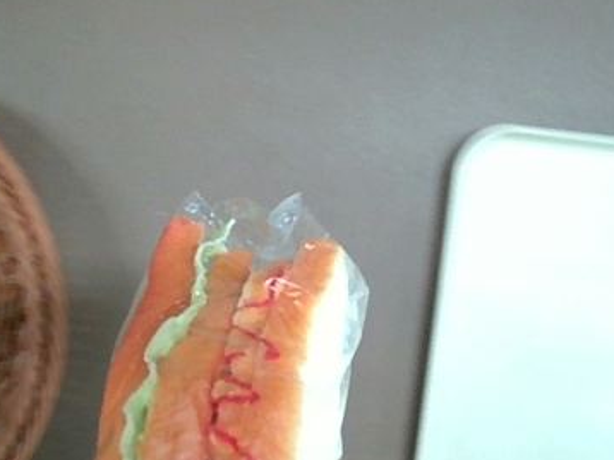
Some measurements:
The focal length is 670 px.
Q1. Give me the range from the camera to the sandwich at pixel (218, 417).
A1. In camera coordinates, the sandwich at pixel (218, 417) has a depth of 0.122 meters.

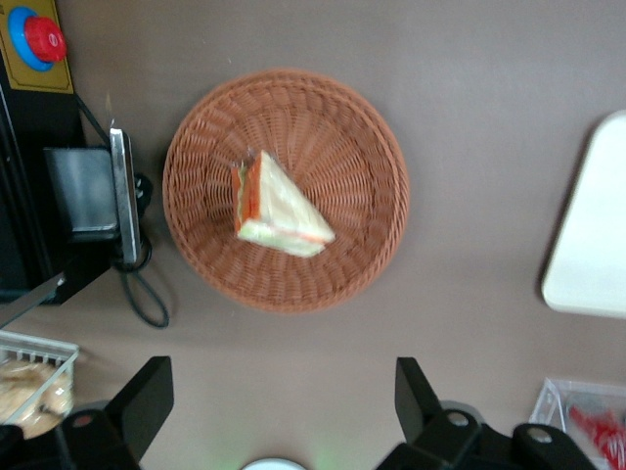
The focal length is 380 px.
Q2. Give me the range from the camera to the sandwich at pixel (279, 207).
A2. In camera coordinates, the sandwich at pixel (279, 207) has a depth of 0.405 meters.

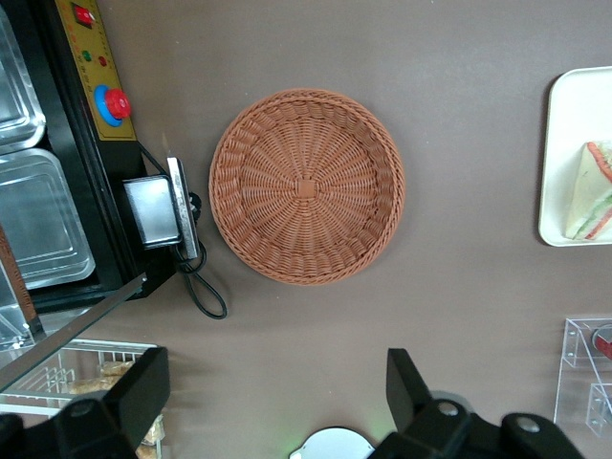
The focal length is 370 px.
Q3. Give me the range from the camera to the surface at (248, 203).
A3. In camera coordinates, the surface at (248, 203) has a depth of 0.603 meters.

